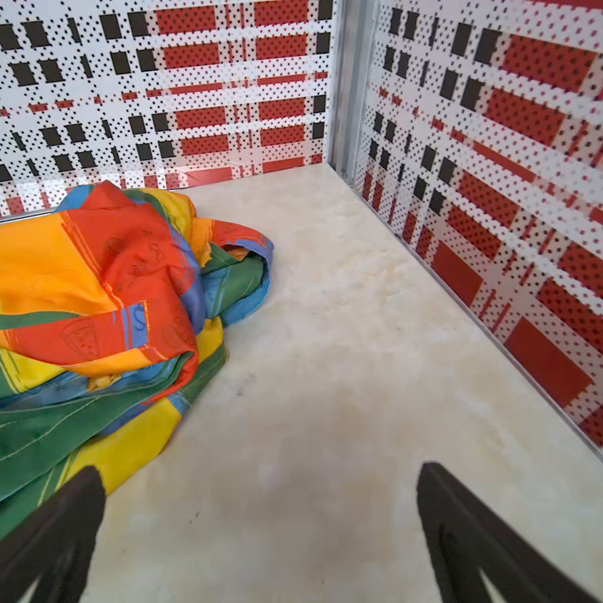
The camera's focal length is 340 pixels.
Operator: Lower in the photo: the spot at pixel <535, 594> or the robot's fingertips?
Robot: The spot at pixel <535, 594> is lower in the photo.
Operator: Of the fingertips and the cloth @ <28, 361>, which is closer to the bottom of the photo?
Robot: The fingertips are closer to the bottom edge than the cloth @ <28, 361>.
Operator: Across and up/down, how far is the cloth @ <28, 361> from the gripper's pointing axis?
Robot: Go 14 centimeters left and 4 centimeters down.
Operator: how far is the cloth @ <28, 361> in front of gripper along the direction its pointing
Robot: 10 centimeters from the fingertips.
